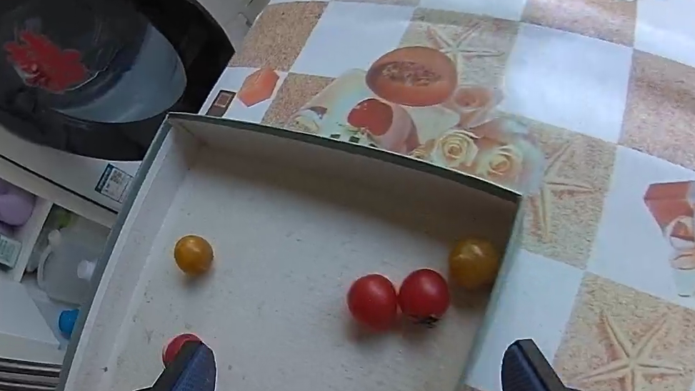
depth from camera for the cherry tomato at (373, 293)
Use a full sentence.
The camera sees the cherry tomato at (373, 293) at a depth of 17.9 cm.
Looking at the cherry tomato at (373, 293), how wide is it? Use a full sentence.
The estimated width of the cherry tomato at (373, 293) is 2.1 cm.
